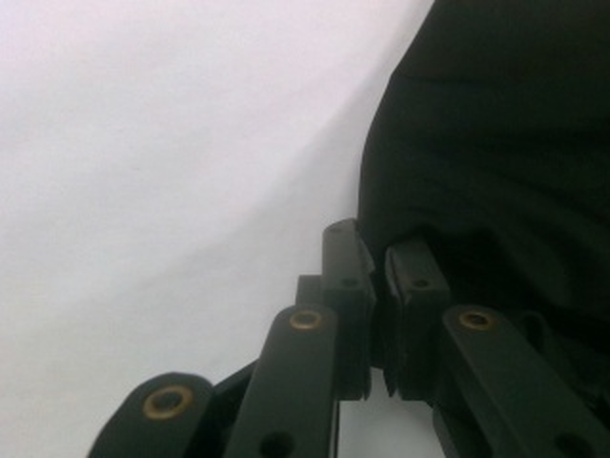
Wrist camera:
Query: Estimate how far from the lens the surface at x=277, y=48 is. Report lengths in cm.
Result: Depth: 15.4 centimetres.
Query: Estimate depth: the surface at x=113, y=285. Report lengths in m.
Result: Roughly 0.118 metres from the viewpoint.
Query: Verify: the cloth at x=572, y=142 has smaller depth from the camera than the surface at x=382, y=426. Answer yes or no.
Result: No.
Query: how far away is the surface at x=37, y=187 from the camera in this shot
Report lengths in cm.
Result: 12.3 centimetres, roughly.
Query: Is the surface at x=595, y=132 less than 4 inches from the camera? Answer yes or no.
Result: No.
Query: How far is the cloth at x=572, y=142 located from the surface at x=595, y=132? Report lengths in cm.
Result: My estimate is 1.5 centimetres.
